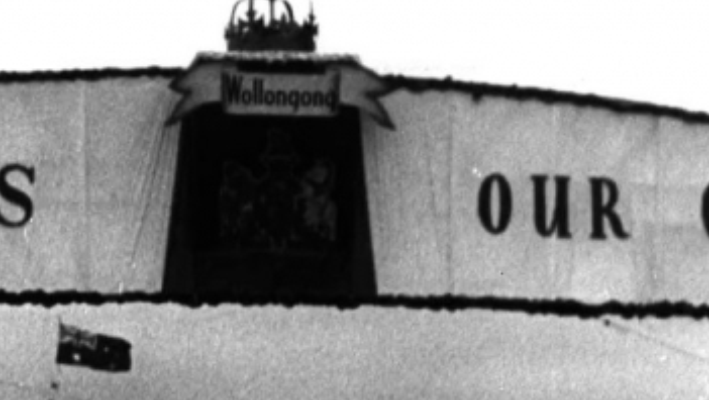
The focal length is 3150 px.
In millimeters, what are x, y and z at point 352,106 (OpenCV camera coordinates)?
(-11, -532, 17819)

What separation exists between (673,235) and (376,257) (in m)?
1.74

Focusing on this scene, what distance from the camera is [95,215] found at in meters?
18.1

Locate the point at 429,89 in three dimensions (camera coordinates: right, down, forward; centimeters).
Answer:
(43, -64, 1824)

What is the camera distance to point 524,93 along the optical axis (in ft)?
60.0

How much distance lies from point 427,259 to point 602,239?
1.02 m

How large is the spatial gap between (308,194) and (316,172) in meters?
0.14

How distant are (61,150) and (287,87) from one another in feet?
4.86

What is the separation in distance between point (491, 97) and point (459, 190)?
584 mm

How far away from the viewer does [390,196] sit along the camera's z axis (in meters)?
18.2

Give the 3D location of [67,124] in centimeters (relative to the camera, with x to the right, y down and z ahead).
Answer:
(-165, -44, 1811)

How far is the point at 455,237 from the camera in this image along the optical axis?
18.2 m

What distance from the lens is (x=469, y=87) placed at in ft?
60.0

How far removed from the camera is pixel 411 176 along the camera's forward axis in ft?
59.5

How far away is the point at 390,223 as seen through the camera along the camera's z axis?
1818 cm

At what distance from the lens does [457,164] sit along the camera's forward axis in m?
18.2

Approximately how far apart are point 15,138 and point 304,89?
5.80 feet

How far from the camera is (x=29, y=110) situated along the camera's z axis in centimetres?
1811
